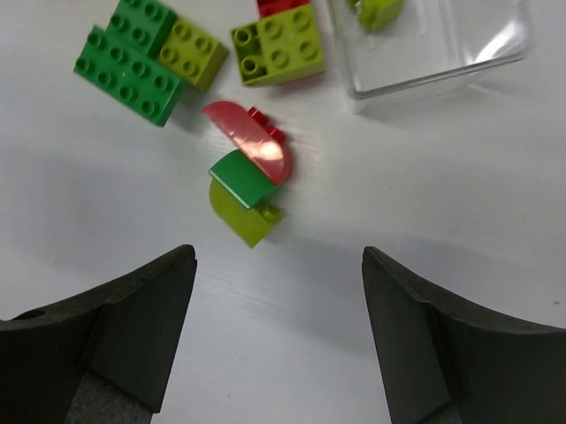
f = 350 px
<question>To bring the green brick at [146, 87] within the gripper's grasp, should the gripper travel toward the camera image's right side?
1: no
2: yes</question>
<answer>1</answer>
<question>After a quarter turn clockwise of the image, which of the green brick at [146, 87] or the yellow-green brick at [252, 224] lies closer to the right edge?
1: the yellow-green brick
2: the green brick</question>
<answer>2</answer>
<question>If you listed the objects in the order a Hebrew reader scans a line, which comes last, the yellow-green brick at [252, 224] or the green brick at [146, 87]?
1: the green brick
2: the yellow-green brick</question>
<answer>1</answer>
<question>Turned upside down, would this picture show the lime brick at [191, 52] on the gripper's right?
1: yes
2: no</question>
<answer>1</answer>
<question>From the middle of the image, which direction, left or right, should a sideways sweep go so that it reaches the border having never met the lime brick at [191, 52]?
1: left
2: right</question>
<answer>2</answer>
